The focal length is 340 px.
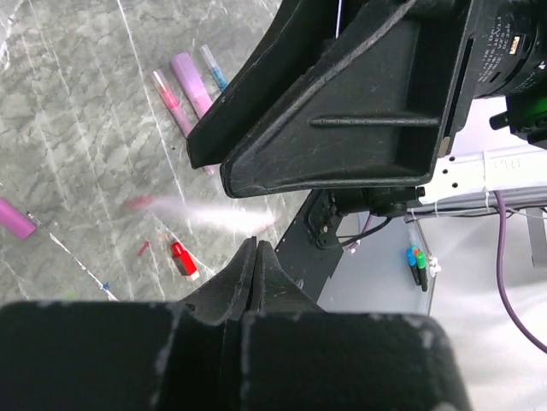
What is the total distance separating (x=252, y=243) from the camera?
0.445 feet

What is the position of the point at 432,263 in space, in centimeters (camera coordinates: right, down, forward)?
(46.0, 15.9, 95.4)

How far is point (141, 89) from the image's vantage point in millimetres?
325

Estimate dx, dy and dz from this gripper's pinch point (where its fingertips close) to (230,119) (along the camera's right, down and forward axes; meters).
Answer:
(-0.012, -0.054, -0.010)

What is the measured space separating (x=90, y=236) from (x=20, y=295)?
0.06 meters

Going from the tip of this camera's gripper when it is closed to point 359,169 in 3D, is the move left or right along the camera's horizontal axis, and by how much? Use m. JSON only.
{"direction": "right", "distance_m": 0.039}

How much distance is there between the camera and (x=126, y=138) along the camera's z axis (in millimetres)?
306

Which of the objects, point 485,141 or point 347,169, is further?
point 485,141

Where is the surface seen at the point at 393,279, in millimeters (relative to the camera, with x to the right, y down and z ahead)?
(268, 159, 737)

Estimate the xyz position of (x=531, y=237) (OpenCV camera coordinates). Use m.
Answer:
(0.578, 0.067, 0.739)

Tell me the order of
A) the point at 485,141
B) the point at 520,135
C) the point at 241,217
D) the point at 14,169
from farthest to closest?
the point at 485,141 > the point at 241,217 > the point at 14,169 > the point at 520,135

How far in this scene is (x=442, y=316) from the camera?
1180 millimetres

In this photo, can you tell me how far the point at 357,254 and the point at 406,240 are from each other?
10.76 inches

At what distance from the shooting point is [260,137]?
0.341 feet

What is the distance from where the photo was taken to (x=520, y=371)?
3.916 feet

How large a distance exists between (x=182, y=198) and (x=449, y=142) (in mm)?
265

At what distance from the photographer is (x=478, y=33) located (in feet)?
0.38

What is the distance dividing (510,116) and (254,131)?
0.622 ft

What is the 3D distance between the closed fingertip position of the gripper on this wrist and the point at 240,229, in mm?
256

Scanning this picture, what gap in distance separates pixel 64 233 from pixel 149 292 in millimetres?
89

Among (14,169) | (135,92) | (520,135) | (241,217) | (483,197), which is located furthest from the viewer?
(483,197)

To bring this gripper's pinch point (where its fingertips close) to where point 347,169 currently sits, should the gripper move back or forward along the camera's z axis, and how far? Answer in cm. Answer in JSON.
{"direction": "back", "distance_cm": 2.5}

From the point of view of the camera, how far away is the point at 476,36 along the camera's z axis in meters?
0.12

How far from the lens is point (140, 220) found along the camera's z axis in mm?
307

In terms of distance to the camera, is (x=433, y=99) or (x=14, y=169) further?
(x=14, y=169)

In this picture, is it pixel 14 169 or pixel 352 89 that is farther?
pixel 14 169

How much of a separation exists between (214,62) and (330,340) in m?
0.41
